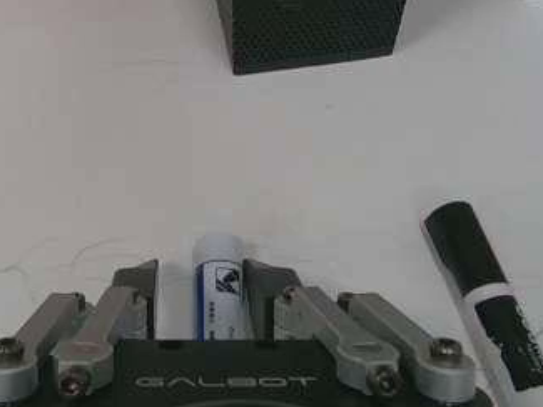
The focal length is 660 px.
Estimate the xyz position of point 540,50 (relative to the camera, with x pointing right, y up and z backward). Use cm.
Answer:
(11.6, 6.7, -29.7)

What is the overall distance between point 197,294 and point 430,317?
0.077 metres

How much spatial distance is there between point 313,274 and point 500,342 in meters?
0.061

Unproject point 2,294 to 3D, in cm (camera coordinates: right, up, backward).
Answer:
(-9.5, -3.3, -22.5)

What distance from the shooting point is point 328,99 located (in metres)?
0.279

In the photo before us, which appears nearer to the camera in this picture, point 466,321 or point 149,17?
point 466,321

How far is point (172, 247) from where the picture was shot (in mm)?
239

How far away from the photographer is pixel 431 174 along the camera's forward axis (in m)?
0.260

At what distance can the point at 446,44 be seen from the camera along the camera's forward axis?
0.976 ft

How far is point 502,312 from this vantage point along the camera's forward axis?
219 millimetres

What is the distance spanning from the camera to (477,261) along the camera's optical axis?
0.746ft

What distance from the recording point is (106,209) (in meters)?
0.246

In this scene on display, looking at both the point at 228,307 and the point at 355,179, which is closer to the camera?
the point at 228,307

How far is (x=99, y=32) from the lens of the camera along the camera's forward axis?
295 millimetres

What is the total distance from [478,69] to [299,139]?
87mm

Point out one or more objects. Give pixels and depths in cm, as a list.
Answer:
- blue pen [216,297]: 21.2 cm
- black marker [513,354]: 21.3 cm

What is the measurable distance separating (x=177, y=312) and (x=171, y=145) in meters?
0.071
